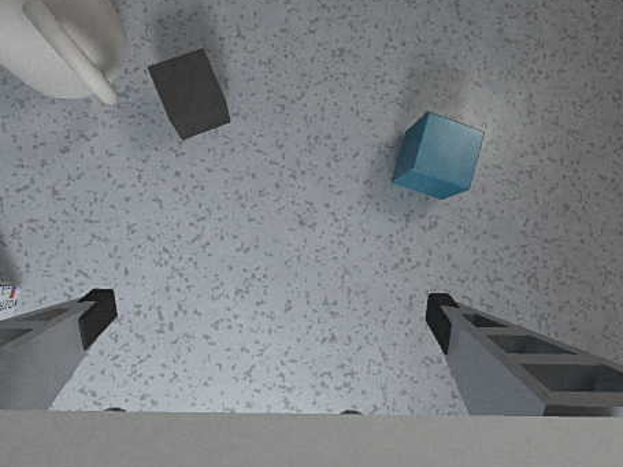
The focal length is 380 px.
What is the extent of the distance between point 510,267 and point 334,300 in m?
0.134

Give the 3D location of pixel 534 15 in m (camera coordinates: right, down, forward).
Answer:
(0.176, -0.172, 0.303)

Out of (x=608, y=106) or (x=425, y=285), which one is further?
(x=608, y=106)

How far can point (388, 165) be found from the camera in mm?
278

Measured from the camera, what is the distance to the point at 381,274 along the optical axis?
0.888ft

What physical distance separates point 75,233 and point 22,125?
80 millimetres

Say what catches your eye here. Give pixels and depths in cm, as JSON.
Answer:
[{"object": "block", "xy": [191, 93], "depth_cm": 22.8}, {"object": "mug", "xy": [21, 45], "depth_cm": 19.3}]

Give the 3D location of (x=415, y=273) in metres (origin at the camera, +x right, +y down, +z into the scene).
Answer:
(0.075, 0.029, 0.274)

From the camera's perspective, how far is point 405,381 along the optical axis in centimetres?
26.7

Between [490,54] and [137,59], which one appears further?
[490,54]

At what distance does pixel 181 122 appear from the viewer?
0.234 meters

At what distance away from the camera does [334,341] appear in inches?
10.34

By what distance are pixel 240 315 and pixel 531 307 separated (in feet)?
0.697

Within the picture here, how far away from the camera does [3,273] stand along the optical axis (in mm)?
240

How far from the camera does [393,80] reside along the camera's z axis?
0.284 metres

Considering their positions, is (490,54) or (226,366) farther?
(490,54)

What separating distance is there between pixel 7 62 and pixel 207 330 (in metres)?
0.193

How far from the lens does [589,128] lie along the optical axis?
0.301m
